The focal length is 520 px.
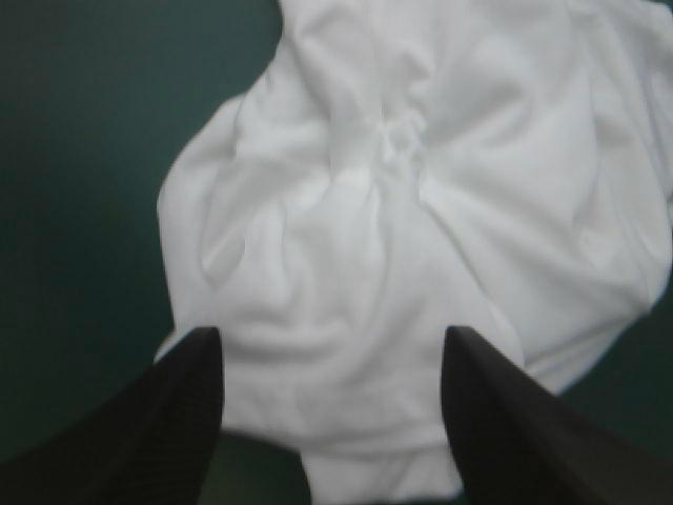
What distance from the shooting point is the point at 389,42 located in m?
0.282

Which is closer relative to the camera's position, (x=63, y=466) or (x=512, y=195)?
(x=63, y=466)

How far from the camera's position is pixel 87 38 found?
277 millimetres

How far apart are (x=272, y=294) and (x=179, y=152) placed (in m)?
0.089

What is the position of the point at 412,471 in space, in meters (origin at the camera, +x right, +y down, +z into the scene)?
(0.041, 0.125, 0.267)

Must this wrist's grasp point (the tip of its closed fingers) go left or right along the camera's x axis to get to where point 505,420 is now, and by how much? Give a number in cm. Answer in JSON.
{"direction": "right", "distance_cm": 2.6}

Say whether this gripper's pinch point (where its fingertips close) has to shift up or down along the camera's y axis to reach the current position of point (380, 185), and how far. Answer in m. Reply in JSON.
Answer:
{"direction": "up", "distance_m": 0.053}

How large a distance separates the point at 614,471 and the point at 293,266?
213 mm

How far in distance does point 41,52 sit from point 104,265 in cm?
11.7

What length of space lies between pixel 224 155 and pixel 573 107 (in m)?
0.189

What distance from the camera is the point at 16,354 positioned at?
0.872 feet

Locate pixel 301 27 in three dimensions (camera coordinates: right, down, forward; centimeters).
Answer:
(-1.6, -10.6, 27.8)

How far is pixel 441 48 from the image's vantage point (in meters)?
0.283

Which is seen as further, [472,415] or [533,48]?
[533,48]

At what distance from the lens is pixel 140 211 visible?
272mm

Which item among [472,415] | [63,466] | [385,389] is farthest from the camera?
[385,389]

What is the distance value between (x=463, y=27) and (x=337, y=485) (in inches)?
9.83

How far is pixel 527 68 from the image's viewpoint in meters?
0.283

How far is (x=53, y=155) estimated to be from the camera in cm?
27.3

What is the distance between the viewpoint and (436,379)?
0.263 m

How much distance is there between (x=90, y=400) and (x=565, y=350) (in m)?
0.245

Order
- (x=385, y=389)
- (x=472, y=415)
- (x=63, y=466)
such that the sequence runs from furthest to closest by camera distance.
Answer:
(x=385, y=389) > (x=472, y=415) > (x=63, y=466)

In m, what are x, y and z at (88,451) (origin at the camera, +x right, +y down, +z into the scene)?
(-0.033, 0.030, 0.070)

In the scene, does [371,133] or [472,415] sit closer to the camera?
[472,415]

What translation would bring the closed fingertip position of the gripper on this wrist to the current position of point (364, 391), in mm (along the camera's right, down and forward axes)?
(15, 53, 146)

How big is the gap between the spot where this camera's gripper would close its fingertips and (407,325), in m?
0.149

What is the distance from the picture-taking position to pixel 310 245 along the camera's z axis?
0.271 meters
